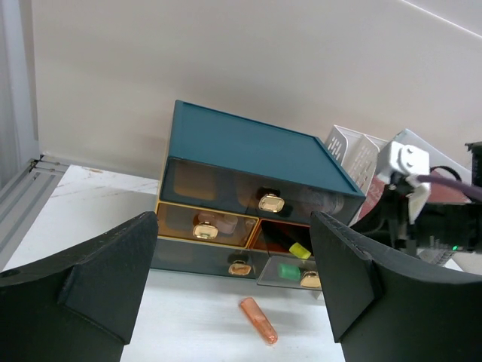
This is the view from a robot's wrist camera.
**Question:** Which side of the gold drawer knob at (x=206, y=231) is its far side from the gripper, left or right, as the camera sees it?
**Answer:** left

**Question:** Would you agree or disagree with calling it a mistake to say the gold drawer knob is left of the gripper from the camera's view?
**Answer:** disagree

